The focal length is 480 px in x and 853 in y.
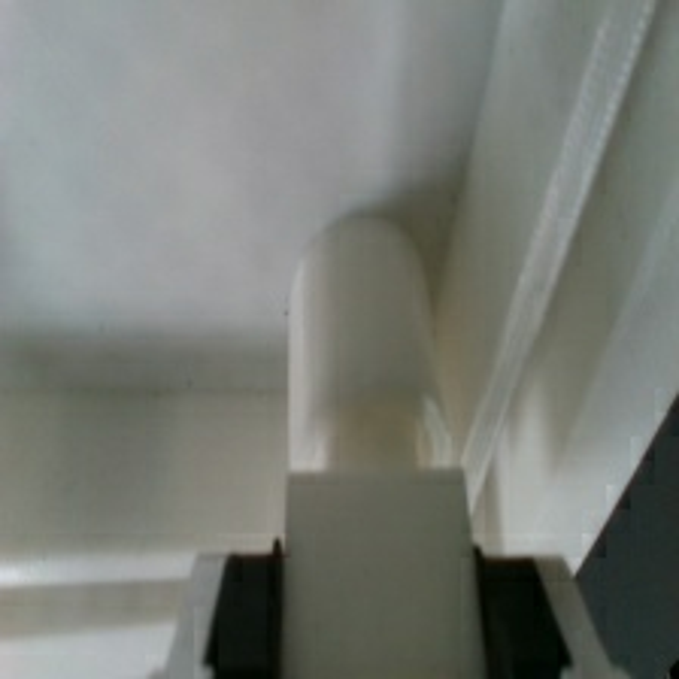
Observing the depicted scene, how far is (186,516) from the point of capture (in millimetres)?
109

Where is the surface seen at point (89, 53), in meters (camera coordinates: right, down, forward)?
(-0.044, -0.027, 0.083)

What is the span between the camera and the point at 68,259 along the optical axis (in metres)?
0.101

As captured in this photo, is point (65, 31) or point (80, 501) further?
point (80, 501)

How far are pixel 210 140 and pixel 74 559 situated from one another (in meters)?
0.059

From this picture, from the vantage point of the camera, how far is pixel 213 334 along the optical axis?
0.115 metres

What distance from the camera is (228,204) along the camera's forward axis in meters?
0.099

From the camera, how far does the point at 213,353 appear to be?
117 millimetres

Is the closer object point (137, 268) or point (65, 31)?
point (65, 31)

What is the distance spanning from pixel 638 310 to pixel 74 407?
120mm

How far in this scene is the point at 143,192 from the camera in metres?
0.096

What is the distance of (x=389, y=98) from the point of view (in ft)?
0.303

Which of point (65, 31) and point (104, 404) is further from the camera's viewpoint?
point (104, 404)

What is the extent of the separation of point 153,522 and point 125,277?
3.1 cm

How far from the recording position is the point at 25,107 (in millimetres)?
86

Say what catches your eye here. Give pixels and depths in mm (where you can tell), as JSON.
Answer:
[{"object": "leg", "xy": [371, 395]}, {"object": "panel", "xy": [153, 183], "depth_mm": 95}]

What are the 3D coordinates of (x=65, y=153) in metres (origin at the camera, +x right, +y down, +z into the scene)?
(-0.053, -0.019, 0.091)

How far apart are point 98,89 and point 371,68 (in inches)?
1.93
